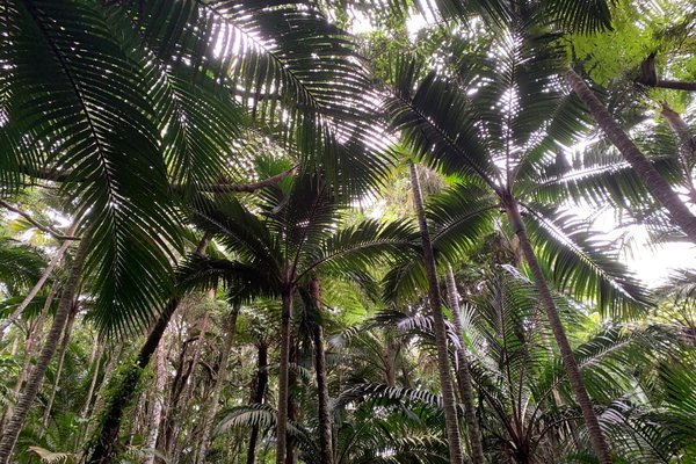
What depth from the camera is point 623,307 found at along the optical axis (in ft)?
15.9

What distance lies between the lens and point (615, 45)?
3.22m

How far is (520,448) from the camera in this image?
5.04 meters

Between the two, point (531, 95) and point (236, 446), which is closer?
point (531, 95)

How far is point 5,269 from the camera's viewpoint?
7.20 metres

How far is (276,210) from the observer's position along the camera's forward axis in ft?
15.7

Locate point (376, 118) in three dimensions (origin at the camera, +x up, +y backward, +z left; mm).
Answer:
(705, -2666, -177)

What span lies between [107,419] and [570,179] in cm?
615

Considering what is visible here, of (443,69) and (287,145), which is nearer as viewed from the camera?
(287,145)

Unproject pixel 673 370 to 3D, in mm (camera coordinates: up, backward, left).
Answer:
(-1157, -3570, -2715)

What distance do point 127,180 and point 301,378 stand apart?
7.75 metres

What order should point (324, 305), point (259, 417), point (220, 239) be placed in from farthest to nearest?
1. point (324, 305)
2. point (259, 417)
3. point (220, 239)

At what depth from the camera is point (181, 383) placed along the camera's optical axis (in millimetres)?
9203

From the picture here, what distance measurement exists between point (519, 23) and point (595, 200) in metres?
2.51

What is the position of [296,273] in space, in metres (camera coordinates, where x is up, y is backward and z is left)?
(-0.55, -5.67, 0.68)

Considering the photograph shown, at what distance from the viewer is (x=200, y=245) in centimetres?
570

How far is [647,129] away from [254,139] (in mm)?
6505

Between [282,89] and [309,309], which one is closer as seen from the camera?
[282,89]

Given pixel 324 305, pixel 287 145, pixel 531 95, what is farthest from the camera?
pixel 324 305

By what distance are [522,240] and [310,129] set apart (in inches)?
108

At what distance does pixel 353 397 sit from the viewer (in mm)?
5891

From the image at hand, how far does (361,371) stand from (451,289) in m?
5.19

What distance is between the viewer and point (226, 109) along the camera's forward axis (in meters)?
2.83
